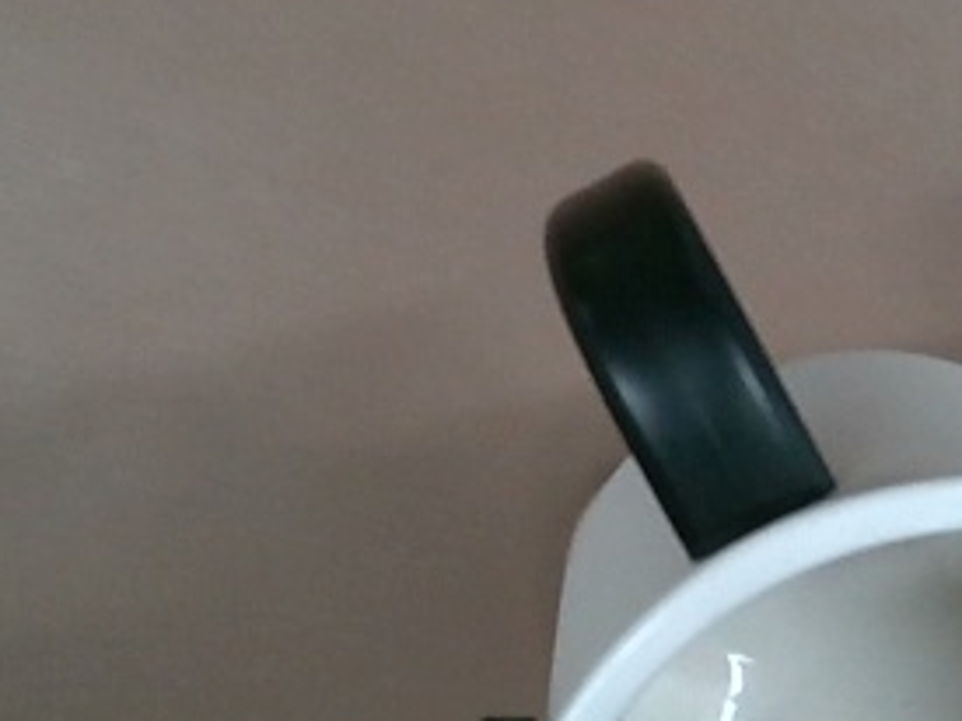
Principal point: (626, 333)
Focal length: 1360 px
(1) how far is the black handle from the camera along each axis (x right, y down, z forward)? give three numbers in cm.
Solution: (0.4, 0.0, 12.4)
